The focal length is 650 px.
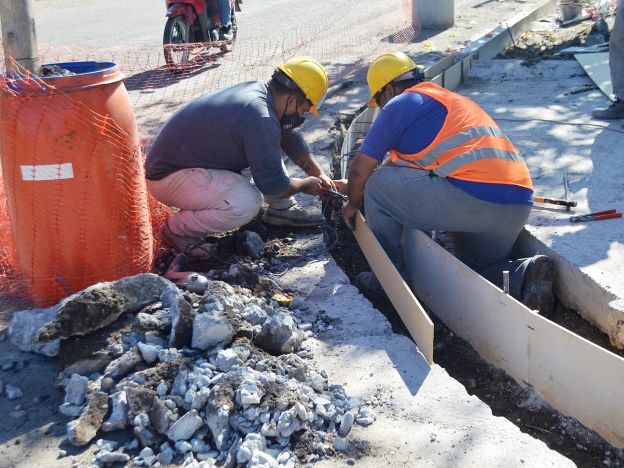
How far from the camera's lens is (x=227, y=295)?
3.38m

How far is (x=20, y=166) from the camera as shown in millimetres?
3312

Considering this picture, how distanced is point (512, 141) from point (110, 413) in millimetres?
4358

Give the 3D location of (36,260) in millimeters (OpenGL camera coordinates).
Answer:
(-1497, -144, -3520)

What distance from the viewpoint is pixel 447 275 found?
3.84 meters

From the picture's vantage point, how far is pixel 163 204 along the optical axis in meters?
4.77

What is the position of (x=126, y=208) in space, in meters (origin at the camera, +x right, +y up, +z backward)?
(-1.04, 0.15, -3.64)

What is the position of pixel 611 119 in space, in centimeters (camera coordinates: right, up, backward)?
(282, 108, -609)

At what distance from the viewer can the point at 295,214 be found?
15.9 ft

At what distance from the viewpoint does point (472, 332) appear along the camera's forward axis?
12.2ft

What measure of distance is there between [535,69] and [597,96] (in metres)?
1.51

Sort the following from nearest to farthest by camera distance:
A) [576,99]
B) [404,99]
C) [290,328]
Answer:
1. [290,328]
2. [404,99]
3. [576,99]

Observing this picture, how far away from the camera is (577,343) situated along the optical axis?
2805 mm

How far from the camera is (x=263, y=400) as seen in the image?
2.68m

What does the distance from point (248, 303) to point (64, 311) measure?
93 cm

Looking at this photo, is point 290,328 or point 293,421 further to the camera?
point 290,328

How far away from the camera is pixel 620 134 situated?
570 centimetres

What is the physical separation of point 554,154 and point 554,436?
3.01 metres

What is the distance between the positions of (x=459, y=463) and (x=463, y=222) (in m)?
1.70

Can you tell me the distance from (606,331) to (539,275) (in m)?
0.47

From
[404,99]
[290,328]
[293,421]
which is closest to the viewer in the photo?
[293,421]

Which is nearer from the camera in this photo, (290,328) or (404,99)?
(290,328)

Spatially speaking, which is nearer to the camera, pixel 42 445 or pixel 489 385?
pixel 42 445
